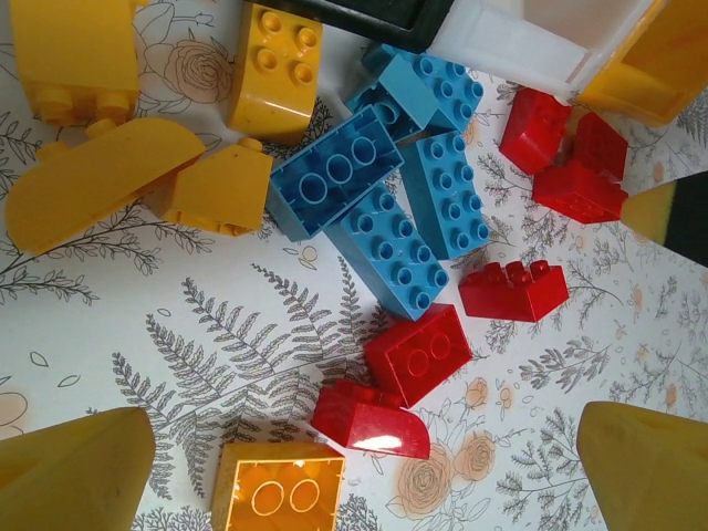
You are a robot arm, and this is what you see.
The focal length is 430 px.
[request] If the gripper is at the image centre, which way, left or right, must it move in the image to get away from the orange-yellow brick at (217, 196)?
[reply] Right.
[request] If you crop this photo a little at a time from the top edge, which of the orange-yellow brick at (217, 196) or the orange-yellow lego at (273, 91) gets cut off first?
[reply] The orange-yellow lego.
